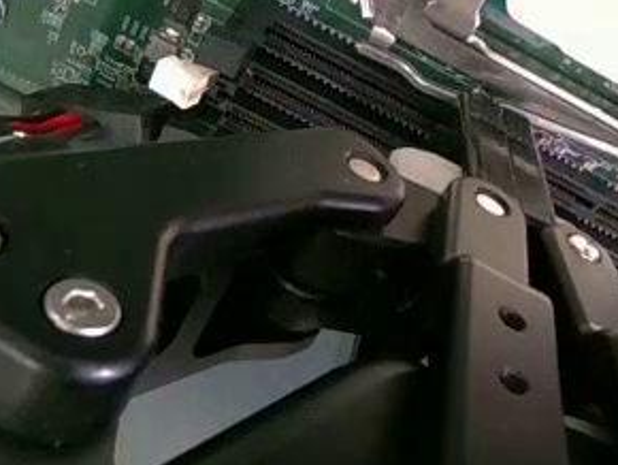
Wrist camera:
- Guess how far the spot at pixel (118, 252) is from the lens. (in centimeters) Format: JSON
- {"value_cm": 8.2}
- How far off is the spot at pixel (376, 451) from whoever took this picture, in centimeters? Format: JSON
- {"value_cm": 7.7}
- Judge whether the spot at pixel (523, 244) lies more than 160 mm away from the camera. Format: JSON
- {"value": false}
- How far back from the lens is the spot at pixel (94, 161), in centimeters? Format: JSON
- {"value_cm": 9.3}
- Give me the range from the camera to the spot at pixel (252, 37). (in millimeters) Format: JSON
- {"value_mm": 141}
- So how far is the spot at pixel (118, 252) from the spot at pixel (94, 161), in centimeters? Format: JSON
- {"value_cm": 1.5}
